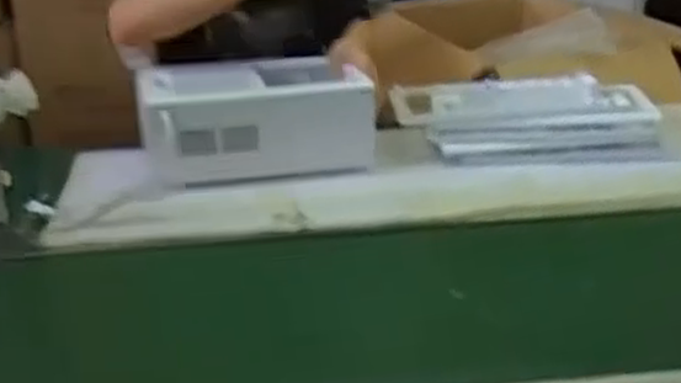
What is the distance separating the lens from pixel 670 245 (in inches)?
51.55

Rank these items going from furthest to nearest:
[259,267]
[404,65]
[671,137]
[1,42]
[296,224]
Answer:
[1,42] > [404,65] > [671,137] > [259,267] > [296,224]

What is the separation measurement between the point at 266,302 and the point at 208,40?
56.5 centimetres

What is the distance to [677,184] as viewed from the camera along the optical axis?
140.9 cm

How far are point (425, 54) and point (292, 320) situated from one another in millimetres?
707

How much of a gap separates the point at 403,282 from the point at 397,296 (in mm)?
23

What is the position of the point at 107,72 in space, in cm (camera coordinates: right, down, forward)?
(-57.5, -29.6, 228.1)

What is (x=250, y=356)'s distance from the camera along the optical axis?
1.40 m

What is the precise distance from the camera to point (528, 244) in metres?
1.37

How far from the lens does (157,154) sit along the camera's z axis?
1.38 meters

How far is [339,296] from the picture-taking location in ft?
4.67

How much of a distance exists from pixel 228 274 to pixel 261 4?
54.8cm

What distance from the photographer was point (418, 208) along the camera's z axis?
1368mm

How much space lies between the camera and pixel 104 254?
50.21 inches

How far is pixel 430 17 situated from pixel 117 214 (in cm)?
124.5

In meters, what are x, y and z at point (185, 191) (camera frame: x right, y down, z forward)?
(-0.236, 0.000, 1.406)

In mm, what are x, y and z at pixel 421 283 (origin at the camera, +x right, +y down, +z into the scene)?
(122, 139, 1410)

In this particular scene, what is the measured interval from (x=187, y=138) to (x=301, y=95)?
0.598 feet

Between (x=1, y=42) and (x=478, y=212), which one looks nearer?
(x=478, y=212)

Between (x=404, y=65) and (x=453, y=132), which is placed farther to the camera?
(x=404, y=65)

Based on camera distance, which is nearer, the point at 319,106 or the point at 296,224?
the point at 296,224

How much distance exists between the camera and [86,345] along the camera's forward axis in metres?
1.27

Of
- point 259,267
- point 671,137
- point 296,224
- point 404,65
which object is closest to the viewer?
point 296,224
